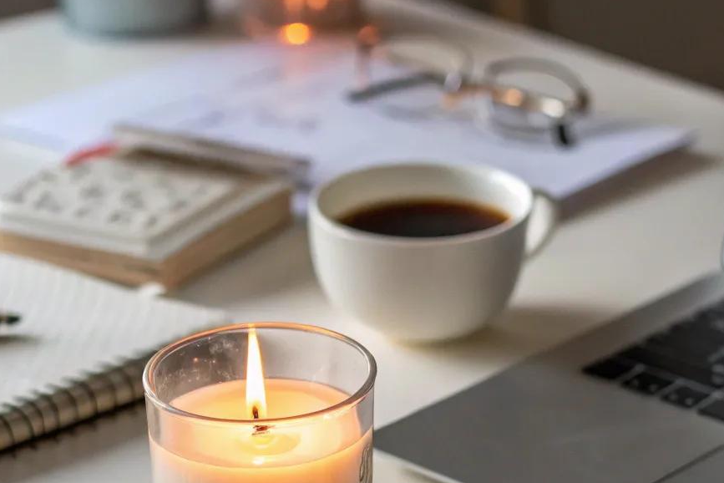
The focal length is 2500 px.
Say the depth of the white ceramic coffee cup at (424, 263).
approx. 985 millimetres
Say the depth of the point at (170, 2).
approx. 1410 millimetres
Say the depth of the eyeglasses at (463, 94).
approx. 1292 millimetres
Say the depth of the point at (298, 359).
approx. 830 millimetres
